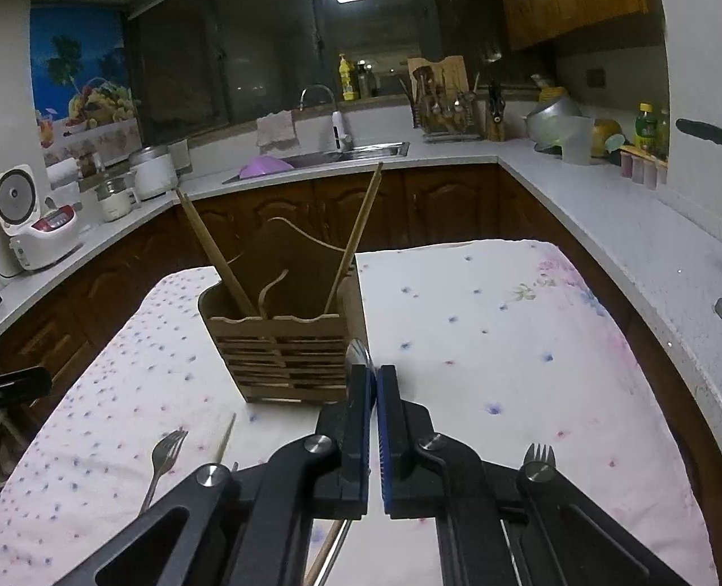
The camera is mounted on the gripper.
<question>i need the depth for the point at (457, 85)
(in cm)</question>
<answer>135.3cm.</answer>
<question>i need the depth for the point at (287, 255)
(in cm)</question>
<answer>33.8cm.</answer>
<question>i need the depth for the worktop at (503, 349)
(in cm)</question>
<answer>37.9cm.</answer>
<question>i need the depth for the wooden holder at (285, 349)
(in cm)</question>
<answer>32.2cm.</answer>
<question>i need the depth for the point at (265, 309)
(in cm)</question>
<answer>30.2cm.</answer>
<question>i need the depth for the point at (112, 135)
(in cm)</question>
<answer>162.7cm.</answer>
